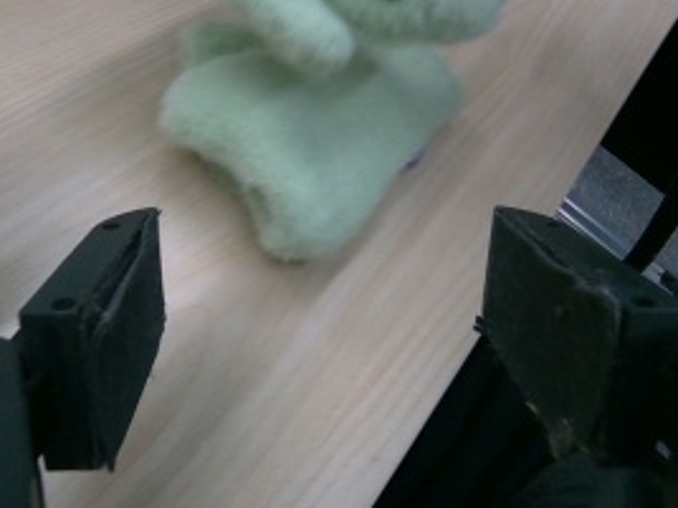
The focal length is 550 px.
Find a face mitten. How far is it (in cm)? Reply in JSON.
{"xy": [307, 140], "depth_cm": 15.3}
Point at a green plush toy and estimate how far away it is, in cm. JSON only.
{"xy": [312, 97], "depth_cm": 16.2}
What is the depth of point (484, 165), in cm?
21.1
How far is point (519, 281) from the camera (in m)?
0.087
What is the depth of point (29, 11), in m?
0.182
